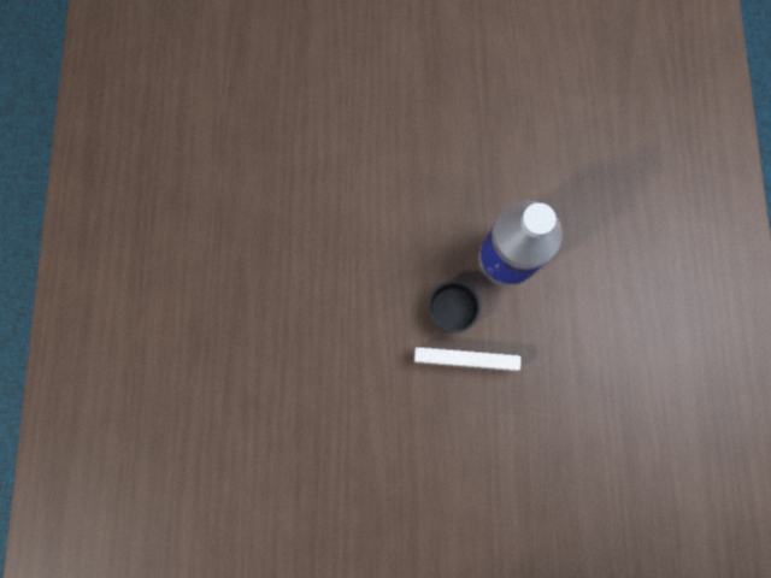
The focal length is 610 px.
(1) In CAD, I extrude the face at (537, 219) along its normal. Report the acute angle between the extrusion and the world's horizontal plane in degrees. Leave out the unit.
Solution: 90
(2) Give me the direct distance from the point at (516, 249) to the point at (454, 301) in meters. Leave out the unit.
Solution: 0.128
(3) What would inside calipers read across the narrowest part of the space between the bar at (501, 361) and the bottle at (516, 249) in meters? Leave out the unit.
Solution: 0.082
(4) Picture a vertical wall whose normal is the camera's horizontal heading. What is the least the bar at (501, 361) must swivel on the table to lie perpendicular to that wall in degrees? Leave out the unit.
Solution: 86
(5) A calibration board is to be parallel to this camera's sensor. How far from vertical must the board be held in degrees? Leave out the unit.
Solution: 79
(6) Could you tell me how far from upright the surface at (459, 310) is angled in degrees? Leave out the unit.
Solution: 90
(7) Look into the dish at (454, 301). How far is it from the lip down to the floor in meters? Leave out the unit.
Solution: 0.020
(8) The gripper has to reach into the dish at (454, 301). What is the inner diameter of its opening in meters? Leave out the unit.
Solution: 0.053
